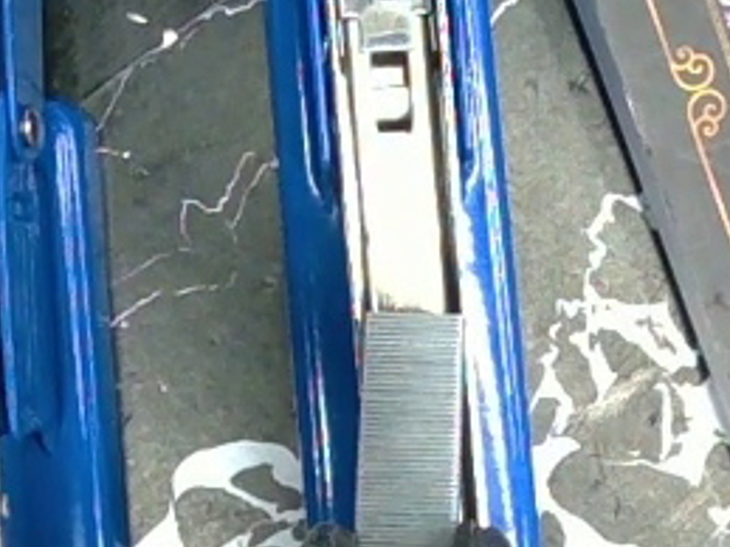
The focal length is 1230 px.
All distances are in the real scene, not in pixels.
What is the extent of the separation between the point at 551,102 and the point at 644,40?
1.8 cm

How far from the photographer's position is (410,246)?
6.43 inches

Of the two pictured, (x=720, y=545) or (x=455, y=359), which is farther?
(x=720, y=545)

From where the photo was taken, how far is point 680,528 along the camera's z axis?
190 mm

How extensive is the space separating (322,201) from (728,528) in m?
0.084

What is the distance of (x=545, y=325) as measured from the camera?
7.49 inches

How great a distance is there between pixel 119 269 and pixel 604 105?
78 mm

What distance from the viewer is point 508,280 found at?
0.590ft

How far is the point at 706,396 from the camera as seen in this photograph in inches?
7.49

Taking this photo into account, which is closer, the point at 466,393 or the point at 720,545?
the point at 466,393

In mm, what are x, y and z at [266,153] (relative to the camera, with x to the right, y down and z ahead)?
(-14, -18, 191)

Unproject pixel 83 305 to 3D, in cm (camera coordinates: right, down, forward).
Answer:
(-4.1, 0.5, 18.4)

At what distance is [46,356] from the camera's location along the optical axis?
17.6 cm

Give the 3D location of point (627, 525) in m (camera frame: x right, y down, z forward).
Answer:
(0.042, 0.040, 0.190)

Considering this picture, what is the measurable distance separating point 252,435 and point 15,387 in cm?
4.0

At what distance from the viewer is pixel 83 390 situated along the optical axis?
183 millimetres

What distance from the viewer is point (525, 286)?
190 millimetres

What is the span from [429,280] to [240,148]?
0.143 feet

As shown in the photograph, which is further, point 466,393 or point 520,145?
point 520,145

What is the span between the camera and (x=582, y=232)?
7.49 inches
